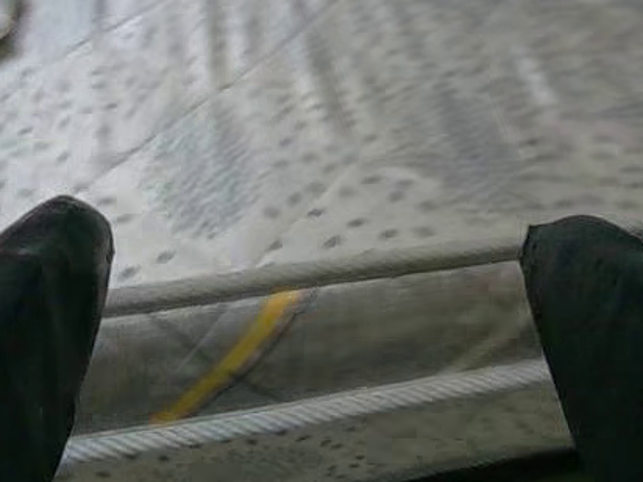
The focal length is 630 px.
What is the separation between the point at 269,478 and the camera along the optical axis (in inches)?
15.17

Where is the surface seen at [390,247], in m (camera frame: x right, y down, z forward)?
(0.034, 0.003, 0.324)

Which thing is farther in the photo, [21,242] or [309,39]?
[309,39]

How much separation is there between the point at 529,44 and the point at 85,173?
326mm

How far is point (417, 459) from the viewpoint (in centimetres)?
42.7

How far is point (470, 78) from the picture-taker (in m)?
0.430

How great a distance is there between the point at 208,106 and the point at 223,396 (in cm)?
17.2

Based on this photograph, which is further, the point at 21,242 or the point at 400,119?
the point at 400,119

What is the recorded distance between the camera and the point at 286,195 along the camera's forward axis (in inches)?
13.30

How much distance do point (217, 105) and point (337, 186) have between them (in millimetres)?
95

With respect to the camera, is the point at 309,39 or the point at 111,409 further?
the point at 309,39

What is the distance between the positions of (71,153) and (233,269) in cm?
11.8

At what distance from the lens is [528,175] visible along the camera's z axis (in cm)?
37.4

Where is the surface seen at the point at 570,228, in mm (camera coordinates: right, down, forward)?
(37, -2, 98)

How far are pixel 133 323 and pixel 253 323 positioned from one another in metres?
0.054

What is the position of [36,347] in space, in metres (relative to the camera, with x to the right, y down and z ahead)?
(-0.032, 0.012, 0.070)

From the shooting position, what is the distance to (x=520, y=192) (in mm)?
364

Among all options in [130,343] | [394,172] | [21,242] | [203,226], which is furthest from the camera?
[394,172]

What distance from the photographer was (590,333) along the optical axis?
87 mm

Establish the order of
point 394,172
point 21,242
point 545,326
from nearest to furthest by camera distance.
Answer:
1. point 21,242
2. point 545,326
3. point 394,172

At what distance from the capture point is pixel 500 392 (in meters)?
0.362

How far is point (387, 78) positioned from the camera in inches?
16.50

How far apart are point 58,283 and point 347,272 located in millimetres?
240
